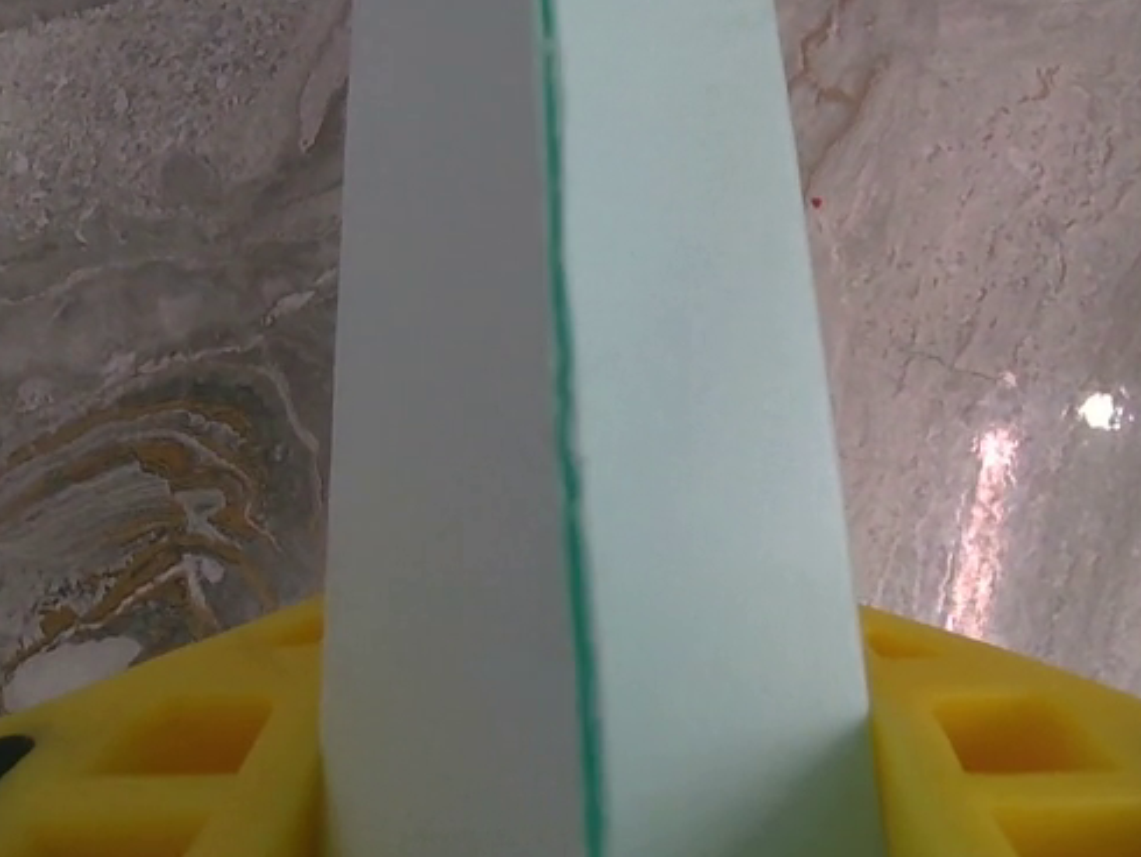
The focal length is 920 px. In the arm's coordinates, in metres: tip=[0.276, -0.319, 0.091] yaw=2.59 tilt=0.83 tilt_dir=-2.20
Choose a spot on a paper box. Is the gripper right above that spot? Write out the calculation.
Paper box: pixel (599, 215)
Spot straight below the gripper: (599, 652)
Gap right in the picture ≈ -0.003 m
Gap up in the picture ≈ 0.031 m
Picture right, in the arm's axes = (cos(yaw), sin(yaw)) = (cos(2.59), sin(2.59)) = (-0.852, 0.524)
Picture up, in the arm's axes = (-sin(yaw), cos(yaw)) = (-0.524, -0.852)
Move = gap right * picture right + gap up * picture up = -0.003 * (-0.852, 0.524) + 0.031 * (-0.524, -0.852) = (-0.014, -0.028) m
Target = tip + move = (0.276, -0.319) + (-0.014, -0.028) = (0.262, -0.347) m
Length of the move = sqrt((-0.014)^2 + (-0.028)^2) = 0.031 m
Lined up (within 0.02 m)? 0.031 >= 0.02, so no
